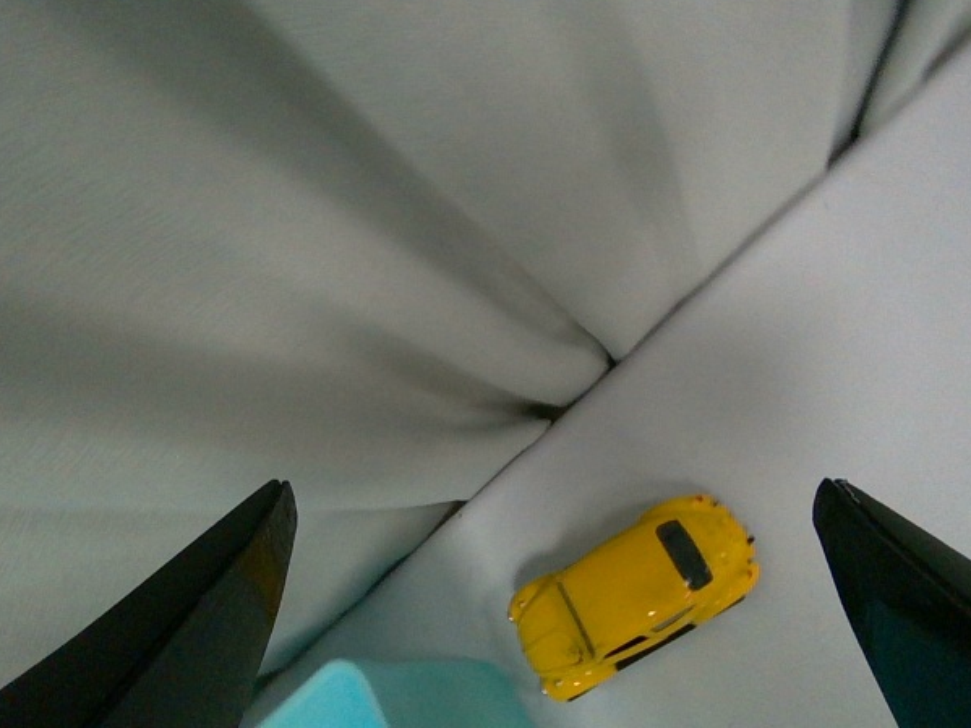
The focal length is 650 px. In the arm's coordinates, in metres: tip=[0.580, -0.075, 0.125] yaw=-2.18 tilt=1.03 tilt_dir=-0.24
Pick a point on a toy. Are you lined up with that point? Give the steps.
Toy: at (637, 594)
Going straight down, the gripper lands at: (738, 566)
Error right in the image ~ -0.034 m
Error up in the image ~ -0.010 m
Image right, in the arm's axes = (cos(yaw), sin(yaw)) = (cos(-2.18), sin(-2.18)) = (-0.572, -0.820)
Image up, in the arm's axes = (-sin(yaw), cos(yaw)) = (0.820, -0.572)
Move = error right * image right + error up * image up = -0.034 * (-0.572, -0.820) + (-0.010) * (0.820, -0.572) = (0.011, 0.034) m
Goal = tip + move = (0.580, -0.075) + (0.011, 0.034) = (0.591, -0.041) m
Length of the move = sqrt(0.011**2 + 0.034**2) = 0.036 m
Lined up (within 0.02 m)? 0.036 >= 0.02, so no
